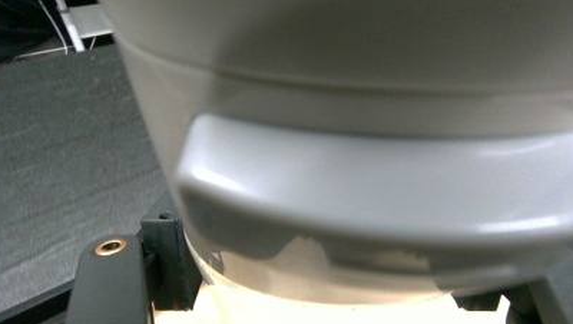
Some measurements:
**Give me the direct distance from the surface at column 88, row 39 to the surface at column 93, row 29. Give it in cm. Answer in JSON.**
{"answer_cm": 7.4}

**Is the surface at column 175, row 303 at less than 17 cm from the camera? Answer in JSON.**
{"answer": true}

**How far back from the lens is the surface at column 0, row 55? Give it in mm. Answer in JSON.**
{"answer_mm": 1711}

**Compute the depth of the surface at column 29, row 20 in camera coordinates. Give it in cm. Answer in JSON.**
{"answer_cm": 170.2}

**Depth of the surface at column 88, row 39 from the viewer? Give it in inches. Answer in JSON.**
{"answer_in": 69.0}

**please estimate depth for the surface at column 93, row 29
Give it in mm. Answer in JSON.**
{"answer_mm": 1722}

